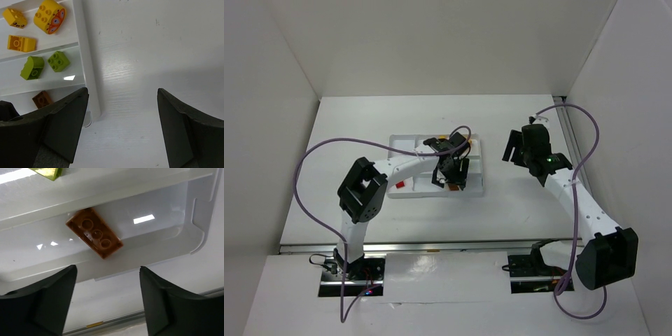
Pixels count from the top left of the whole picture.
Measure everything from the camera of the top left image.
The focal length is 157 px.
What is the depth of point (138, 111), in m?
0.310
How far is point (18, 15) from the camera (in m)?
0.330
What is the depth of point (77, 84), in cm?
32.9
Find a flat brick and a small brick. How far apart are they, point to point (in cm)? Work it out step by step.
Flat brick: at (21, 42), depth ≈ 32.4 cm
Small brick: at (14, 17), depth ≈ 31.6 cm
Difference across the image ≈ 5.1 cm
Depth difference = 32.4 − 31.6 = 0.8 cm
Distance = √(difference across the image² + depth difference²) = √(5.1² + 0.8²) = 5.2 cm
